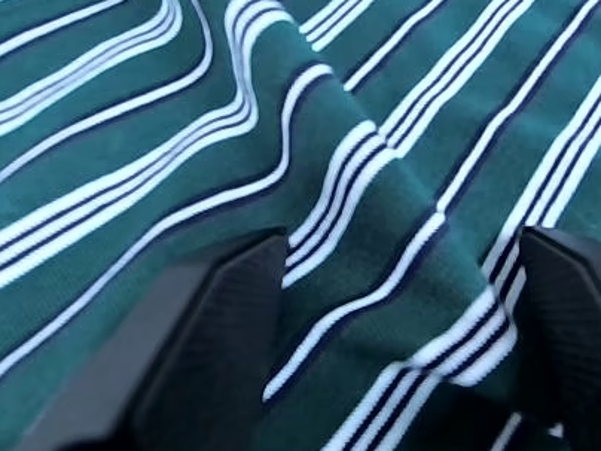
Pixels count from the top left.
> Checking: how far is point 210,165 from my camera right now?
approx. 114 mm
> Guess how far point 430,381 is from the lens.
approx. 84 mm
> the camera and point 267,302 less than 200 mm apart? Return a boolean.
true
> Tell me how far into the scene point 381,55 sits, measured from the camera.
approx. 133 mm
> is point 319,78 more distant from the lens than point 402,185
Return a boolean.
true
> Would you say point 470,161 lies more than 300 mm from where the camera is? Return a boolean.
false
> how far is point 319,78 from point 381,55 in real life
approx. 31 mm
